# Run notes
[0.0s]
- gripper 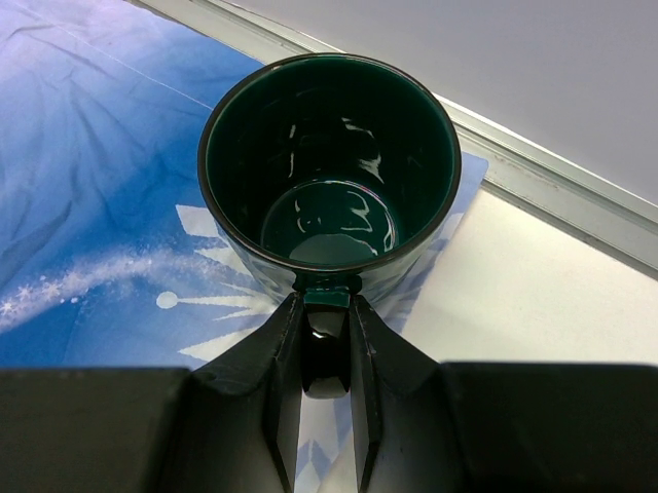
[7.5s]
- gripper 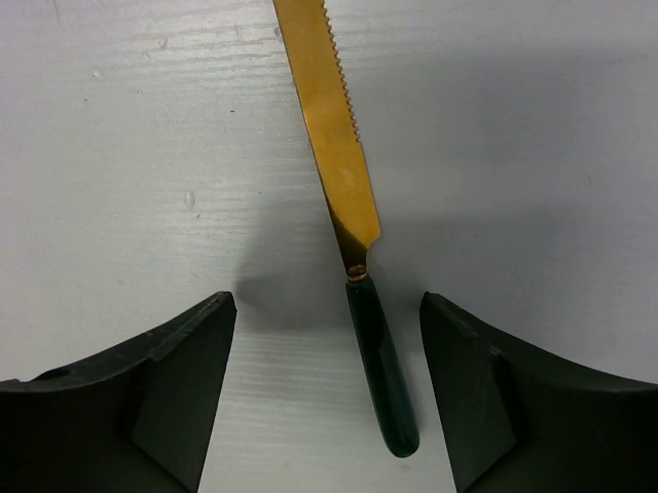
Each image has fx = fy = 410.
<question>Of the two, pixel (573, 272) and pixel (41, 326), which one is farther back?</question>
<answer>pixel (41, 326)</answer>
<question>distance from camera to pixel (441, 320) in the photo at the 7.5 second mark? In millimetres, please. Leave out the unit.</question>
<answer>123</answer>
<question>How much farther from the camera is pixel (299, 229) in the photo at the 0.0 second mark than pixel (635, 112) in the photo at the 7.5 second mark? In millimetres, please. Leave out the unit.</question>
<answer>73</answer>
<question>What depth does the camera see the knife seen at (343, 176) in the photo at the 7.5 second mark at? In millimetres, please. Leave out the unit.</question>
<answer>134</answer>
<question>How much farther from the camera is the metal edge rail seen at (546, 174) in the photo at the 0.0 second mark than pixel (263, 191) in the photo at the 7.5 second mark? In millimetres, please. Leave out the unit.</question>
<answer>99</answer>
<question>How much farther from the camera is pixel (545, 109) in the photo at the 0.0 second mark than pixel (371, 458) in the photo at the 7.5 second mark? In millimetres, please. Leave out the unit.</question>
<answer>41</answer>
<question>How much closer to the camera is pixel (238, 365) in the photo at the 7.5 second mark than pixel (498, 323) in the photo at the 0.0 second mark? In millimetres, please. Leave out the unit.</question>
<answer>32</answer>
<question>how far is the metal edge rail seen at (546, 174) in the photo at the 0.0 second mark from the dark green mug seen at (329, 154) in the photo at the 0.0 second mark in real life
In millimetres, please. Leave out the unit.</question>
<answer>140</answer>
